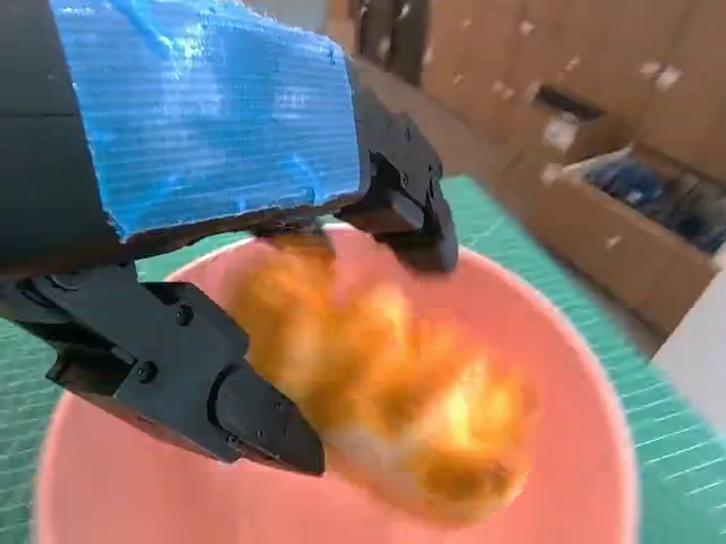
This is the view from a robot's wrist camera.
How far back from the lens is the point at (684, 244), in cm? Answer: It's about 114.8 centimetres away.
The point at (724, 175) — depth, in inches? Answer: 50.8 inches from the camera.
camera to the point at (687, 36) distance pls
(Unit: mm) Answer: Roughly 1275 millimetres from the viewpoint.
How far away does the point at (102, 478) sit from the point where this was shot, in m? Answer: Somewhere near 0.154 metres.
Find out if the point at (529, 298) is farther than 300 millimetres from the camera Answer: No.
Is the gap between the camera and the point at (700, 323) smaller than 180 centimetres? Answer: Yes.
